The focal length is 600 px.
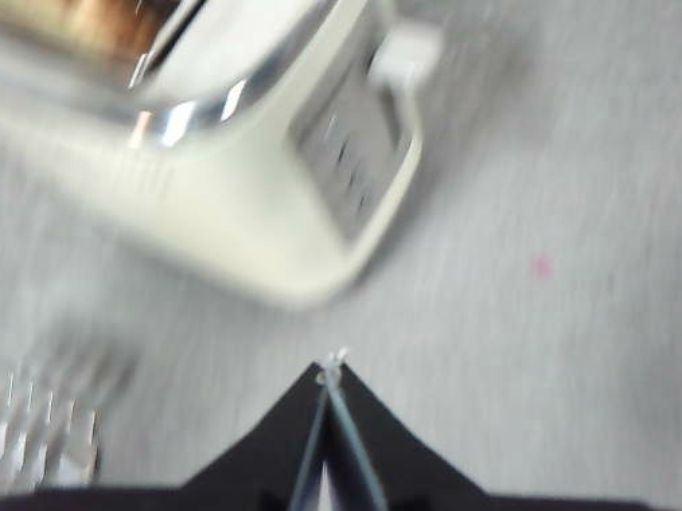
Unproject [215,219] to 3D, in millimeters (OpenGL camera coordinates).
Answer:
(-57, 16, -275)

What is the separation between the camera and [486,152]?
0.392 metres

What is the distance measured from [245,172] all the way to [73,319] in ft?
0.795

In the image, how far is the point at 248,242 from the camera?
0.292 m

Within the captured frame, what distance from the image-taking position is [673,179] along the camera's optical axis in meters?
0.351

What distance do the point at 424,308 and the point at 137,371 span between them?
0.187 m

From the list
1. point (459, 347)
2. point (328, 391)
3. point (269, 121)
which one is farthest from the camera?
point (459, 347)

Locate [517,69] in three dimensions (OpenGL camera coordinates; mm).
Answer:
(119, 126, -413)

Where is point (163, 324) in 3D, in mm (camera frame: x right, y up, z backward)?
(-117, -46, -400)

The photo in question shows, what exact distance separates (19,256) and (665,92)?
0.461 m

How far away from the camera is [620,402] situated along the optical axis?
1.012 feet

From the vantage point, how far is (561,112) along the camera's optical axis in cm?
39.0

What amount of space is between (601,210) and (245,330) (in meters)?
0.226

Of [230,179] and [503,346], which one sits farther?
[503,346]

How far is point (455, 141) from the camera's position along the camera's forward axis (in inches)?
15.82

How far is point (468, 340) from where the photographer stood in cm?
34.3

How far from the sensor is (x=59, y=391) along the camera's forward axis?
1.303 feet

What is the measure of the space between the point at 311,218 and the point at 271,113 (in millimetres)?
68

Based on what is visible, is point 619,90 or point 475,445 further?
point 619,90

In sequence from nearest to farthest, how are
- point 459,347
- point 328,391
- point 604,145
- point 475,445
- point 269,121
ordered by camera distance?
1. point 328,391
2. point 269,121
3. point 475,445
4. point 459,347
5. point 604,145

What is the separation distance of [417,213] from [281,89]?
0.174m

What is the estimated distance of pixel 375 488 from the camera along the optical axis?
81 millimetres
